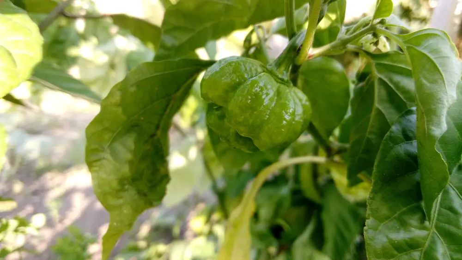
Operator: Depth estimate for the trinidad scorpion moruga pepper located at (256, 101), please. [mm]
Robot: about 153 mm
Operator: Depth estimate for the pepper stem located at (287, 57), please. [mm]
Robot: about 170 mm
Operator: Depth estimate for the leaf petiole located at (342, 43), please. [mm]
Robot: about 173 mm
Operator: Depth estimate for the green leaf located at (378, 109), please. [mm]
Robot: about 191 mm
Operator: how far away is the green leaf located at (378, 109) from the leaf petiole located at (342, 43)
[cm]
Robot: about 3.5 cm
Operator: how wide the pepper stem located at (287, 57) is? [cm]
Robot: about 0.5 cm
